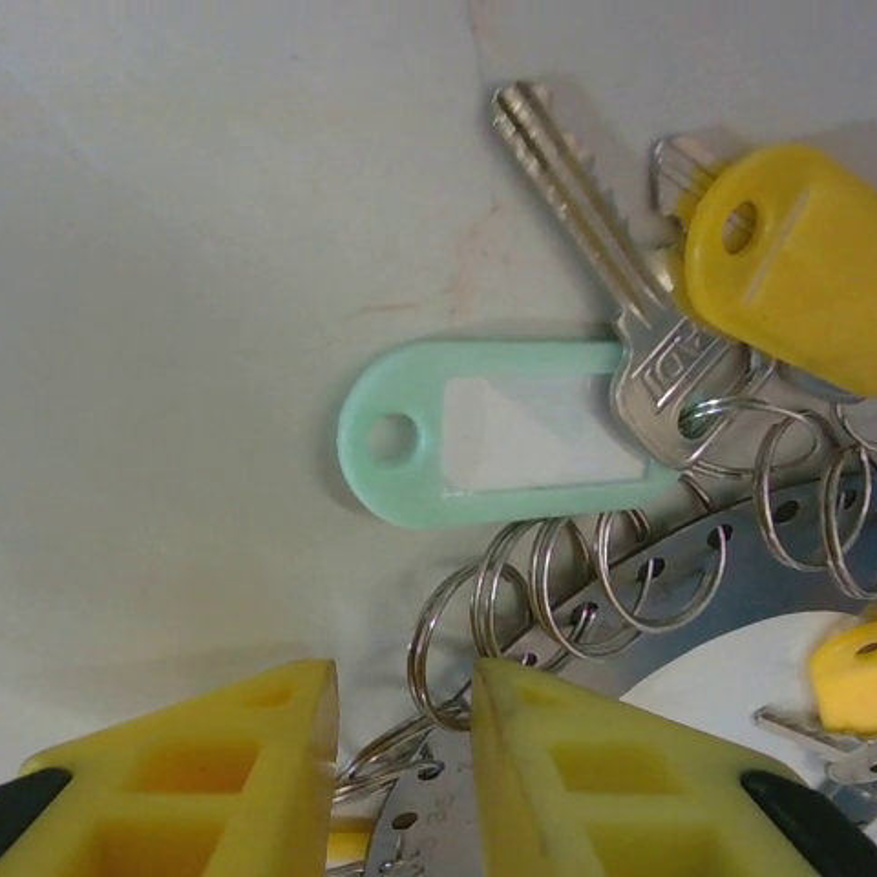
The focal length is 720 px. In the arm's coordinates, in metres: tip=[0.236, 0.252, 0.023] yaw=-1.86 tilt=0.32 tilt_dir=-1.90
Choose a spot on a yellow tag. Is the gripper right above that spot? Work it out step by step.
Yellow tag: pixel (835, 282)
Spot straight below the gripper: (389, 653)
Offset right in the image ≈ 0.049 m
Offset up in the image ≈ 0.052 m
Image right, in the arm's axes = (cos(yaw), sin(yaw)) = (cos(-1.86), sin(-1.86)) = (-0.285, -0.958)
Image up, in the arm's axes = (-sin(yaw), cos(yaw)) = (0.958, -0.285)
Move = offset right · image right + offset up · image up = 0.049 · (-0.285, -0.958) + 0.052 · (0.958, -0.285) = (0.036, -0.062) m
Target = tip + move = (0.236, 0.252) + (0.036, -0.062) = (0.272, 0.190) m
Length of the move = √(0.036² + (-0.062)²) = 0.072 m
Lined up (within 0.02 m)? 0.072 ≥ 0.02, so no
